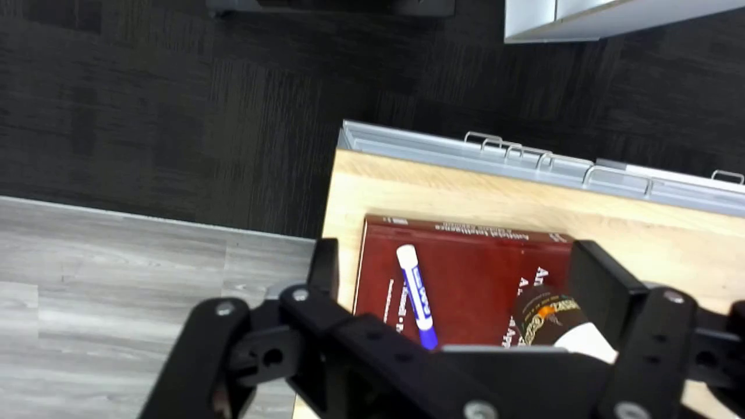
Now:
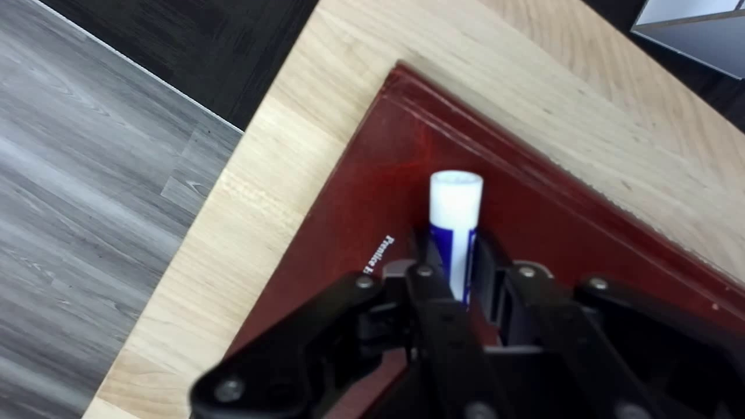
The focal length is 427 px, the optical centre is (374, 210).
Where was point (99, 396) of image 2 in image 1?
[297, 406]
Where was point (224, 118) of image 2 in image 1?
[245, 229]
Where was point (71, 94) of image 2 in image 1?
[127, 262]
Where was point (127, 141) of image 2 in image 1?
[181, 277]
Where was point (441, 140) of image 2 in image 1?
[393, 240]
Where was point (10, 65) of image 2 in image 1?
[77, 261]
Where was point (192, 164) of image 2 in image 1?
[235, 273]
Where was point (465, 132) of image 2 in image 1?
[400, 234]
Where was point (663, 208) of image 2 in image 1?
[495, 218]
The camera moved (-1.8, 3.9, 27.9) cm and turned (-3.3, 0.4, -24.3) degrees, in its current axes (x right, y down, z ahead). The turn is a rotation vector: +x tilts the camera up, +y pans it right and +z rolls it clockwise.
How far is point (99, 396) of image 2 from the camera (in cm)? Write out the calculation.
Match in image 1: (297, 406)
Lens distortion: small
Corrected for the turn = (297, 406) rotated by (3.3, -0.4, 24.3) degrees = (228, 330)
Disparity in x = 228 - 99 = 129 px
Pixels from centre = 228 - 374 = -146 px
Depth = (focal length * move right - pixels from centre * move ahead) / disparity = (427 * (-1.8) - (-146) * 27.9) / 129 = (-768.6 - (-4073.4)) / 129 = 3304.8 / 129 = 25.6 cm
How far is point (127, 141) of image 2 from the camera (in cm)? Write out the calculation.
Match in image 1: (181, 277)
Lens distortion: small
Corrected for the turn = (181, 277) rotated by (3.3, -0.4, 24.3) degrees = (172, 167)
Disparity in x = 172 - 127 = 45 px
Pixels from centre = 172 - 374 = -202 px
Depth = (focal length * move right - pixels from centre * move ahead) / disparity = (427 * (-1.8) - (-202) * 27.9) / 45 = (-768.6 - (-5635.8)) / 45 = 4867.2 / 45 = 108.2 cm
